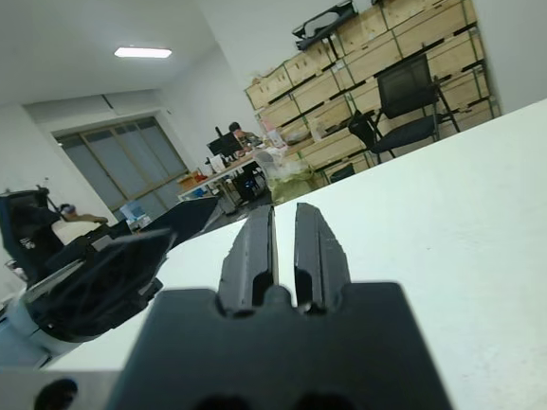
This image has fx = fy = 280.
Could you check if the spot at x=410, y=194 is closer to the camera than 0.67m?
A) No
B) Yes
B
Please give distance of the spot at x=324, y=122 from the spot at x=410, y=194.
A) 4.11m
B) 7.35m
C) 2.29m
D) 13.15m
C
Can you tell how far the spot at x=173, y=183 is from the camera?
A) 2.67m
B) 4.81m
B
